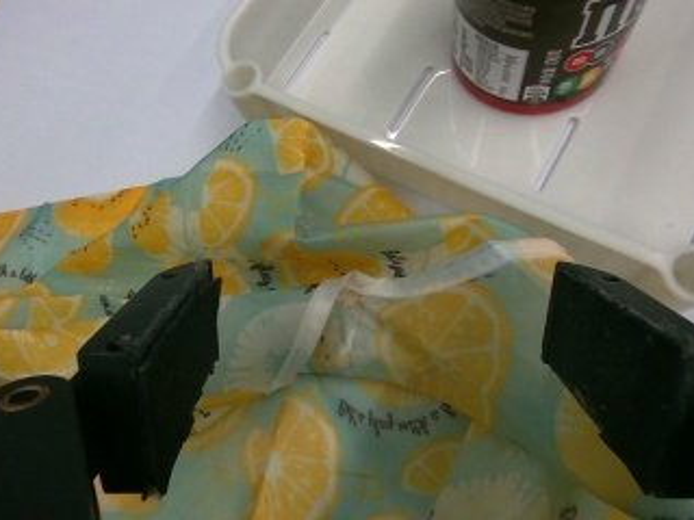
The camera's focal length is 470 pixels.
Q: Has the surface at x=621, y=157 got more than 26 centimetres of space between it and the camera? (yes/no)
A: no
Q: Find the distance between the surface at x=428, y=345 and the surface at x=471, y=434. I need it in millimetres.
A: 27 millimetres
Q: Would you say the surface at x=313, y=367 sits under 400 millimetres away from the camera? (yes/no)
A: yes
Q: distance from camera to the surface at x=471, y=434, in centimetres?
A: 13.2 centimetres
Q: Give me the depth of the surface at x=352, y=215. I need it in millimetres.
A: 154 millimetres
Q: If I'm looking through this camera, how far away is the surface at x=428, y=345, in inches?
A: 5.4 inches
